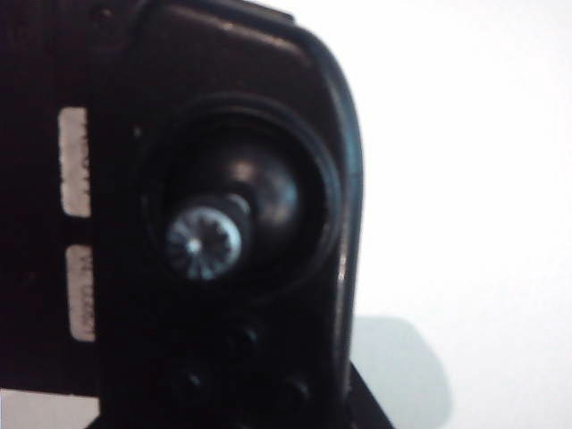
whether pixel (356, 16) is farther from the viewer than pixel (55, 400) No.
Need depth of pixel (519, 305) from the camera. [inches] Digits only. 4.3
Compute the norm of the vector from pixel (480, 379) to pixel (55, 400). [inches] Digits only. 4.9
